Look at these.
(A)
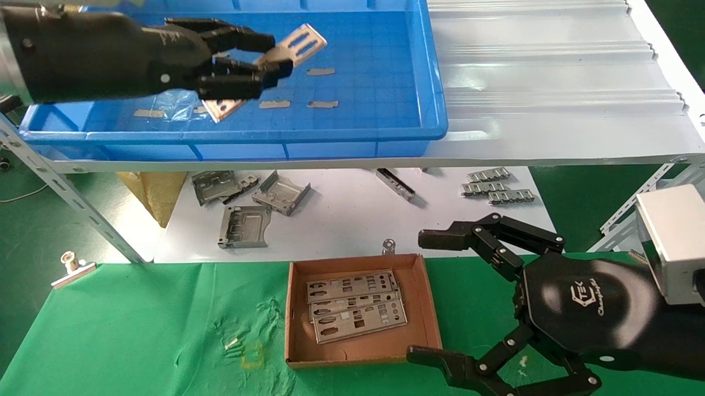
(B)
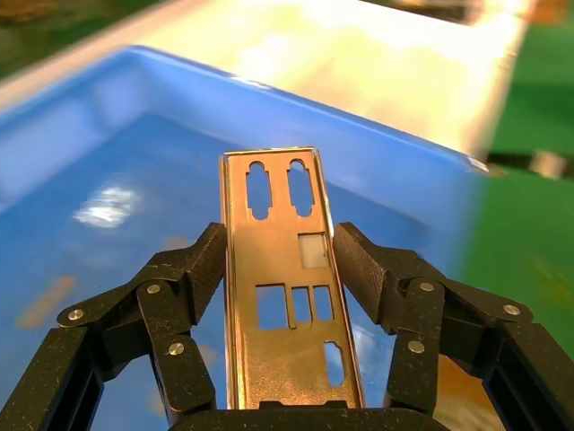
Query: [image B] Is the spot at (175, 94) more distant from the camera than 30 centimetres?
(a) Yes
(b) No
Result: (a)
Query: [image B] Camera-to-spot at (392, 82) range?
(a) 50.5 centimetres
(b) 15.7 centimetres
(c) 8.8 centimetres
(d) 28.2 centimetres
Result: (a)
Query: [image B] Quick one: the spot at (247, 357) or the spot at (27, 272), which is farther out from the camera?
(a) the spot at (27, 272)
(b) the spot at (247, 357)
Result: (a)
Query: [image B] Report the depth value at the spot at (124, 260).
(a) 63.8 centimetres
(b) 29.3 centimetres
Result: (b)
